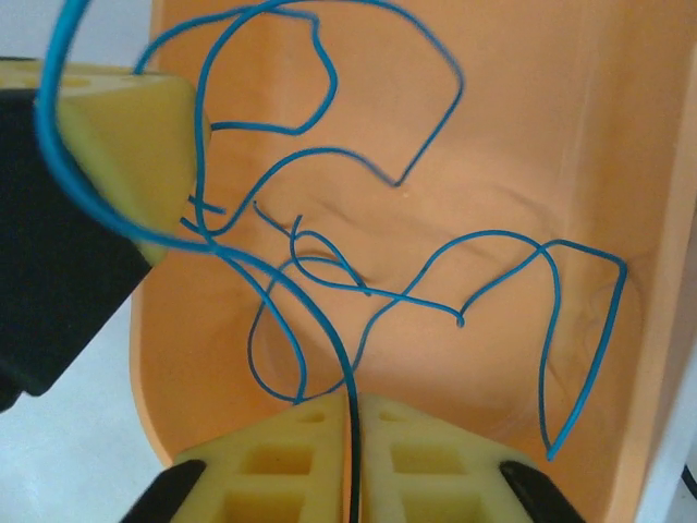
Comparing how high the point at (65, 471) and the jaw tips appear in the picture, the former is lower.
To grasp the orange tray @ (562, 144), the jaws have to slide right.
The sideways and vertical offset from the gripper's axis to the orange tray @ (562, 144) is 7.6 cm to the right and 4.1 cm up.
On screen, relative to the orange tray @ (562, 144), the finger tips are lower.
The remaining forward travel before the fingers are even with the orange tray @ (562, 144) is 8.9 cm.
